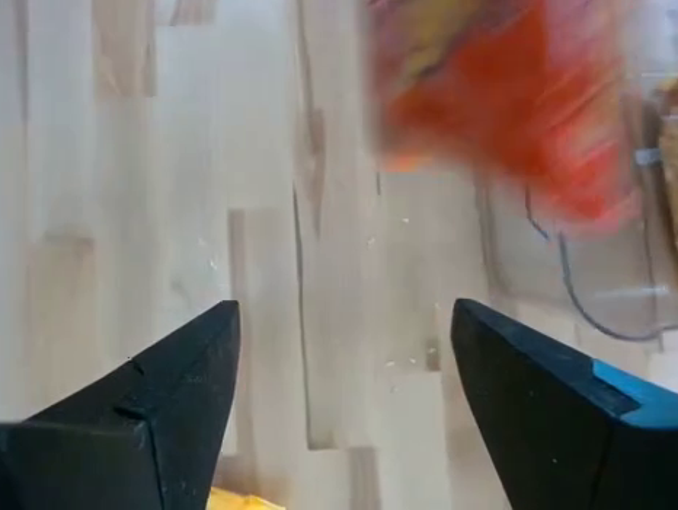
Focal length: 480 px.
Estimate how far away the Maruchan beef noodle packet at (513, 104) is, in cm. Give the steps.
True span ≈ 16.6 cm
Edge pixels: (374, 104), (619, 104)
Apparent span = 619 - 374 = 245 px
Depth = focal length · true span / apparent span = 480 · 16.6 / 245 = 32.5 cm
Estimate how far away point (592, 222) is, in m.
0.310
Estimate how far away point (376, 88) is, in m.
0.317
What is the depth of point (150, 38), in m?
0.319
